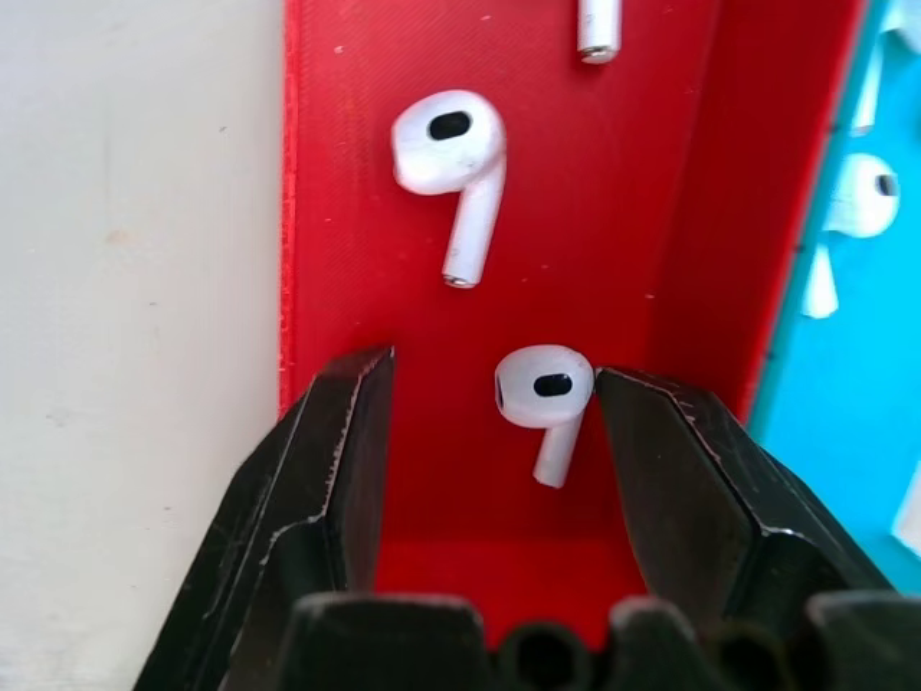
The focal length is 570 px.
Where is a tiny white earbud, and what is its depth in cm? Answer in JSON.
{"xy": [865, 200], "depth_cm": 9.8}
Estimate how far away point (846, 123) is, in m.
0.077
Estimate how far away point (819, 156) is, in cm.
7.6
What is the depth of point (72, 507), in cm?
10.9
